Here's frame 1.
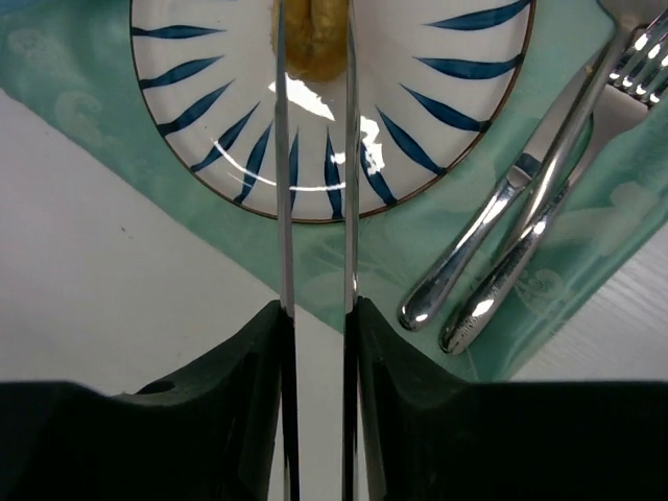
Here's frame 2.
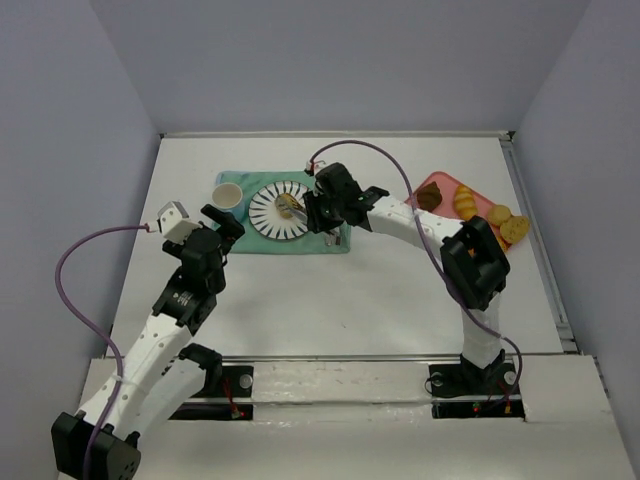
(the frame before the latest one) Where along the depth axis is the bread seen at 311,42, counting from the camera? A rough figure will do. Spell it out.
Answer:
Eighteen centimetres
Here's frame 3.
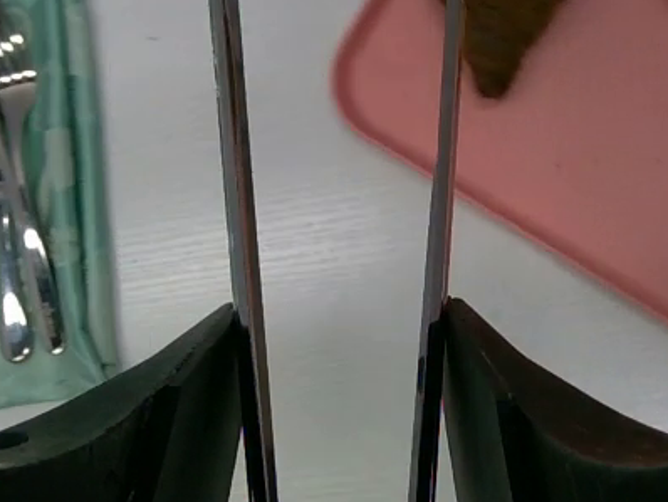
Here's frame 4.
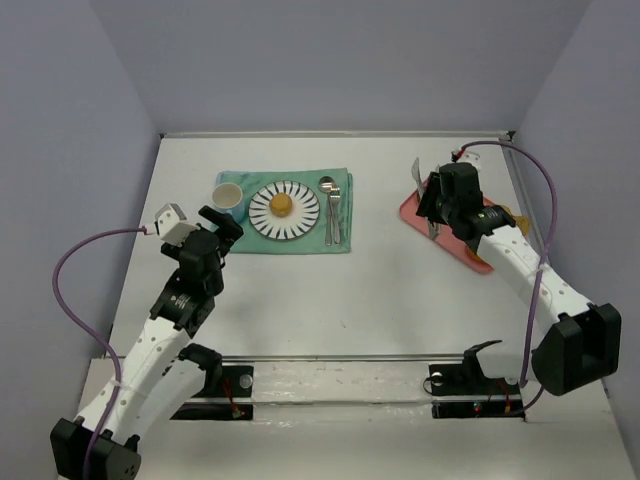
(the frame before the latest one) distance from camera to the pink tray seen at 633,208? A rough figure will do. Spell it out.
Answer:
Twenty-eight centimetres
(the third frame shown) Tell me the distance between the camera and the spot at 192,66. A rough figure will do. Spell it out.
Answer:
Thirty-four centimetres
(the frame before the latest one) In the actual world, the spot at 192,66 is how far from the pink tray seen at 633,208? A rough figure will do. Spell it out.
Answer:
Twenty-three centimetres
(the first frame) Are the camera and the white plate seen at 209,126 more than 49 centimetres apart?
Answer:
No
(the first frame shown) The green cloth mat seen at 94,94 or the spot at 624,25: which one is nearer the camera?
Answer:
The spot at 624,25
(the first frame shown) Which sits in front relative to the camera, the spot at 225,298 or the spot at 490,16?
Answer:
The spot at 490,16
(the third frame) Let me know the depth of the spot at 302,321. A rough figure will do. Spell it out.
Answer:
Thirty-three centimetres
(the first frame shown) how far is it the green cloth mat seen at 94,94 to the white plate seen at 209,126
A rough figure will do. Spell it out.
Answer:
Eight centimetres
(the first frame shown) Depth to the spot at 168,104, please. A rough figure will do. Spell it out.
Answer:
Twenty-three centimetres
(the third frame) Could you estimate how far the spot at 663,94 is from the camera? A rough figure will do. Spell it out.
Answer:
Twenty-eight centimetres
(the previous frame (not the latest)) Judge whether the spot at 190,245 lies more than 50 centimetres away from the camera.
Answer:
No
